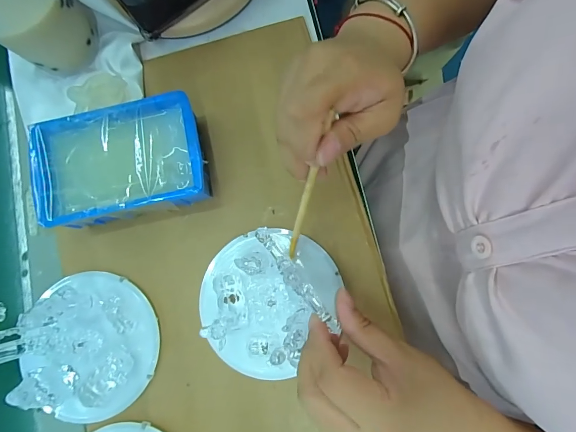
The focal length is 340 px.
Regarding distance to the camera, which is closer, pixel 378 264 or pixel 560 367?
pixel 560 367

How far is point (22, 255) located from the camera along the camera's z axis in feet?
1.149

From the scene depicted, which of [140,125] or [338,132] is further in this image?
[140,125]

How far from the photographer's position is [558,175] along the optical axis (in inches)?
7.08

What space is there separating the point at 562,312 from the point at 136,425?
0.332m

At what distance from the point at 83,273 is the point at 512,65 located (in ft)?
1.236

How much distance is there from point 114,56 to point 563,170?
15.42 inches

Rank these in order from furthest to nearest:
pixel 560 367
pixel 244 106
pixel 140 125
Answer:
pixel 244 106 → pixel 140 125 → pixel 560 367

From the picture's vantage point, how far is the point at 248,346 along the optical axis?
297mm

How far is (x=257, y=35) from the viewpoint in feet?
1.187

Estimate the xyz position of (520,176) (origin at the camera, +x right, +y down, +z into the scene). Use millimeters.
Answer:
(132, -23, 194)

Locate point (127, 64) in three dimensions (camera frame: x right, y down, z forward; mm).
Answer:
(-167, -158, 355)

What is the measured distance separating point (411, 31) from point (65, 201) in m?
0.304

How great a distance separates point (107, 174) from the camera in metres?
0.294

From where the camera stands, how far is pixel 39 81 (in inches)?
14.47

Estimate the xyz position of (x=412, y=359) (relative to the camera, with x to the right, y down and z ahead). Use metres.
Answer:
(0.075, 0.087, 0.207)

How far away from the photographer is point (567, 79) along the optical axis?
0.174 m

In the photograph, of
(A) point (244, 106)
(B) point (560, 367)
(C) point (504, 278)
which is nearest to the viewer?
(B) point (560, 367)

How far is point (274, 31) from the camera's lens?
359 millimetres

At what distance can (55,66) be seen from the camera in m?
0.351

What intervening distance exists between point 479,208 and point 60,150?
33.6cm

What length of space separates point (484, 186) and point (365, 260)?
132 millimetres

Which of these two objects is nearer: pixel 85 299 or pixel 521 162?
pixel 521 162
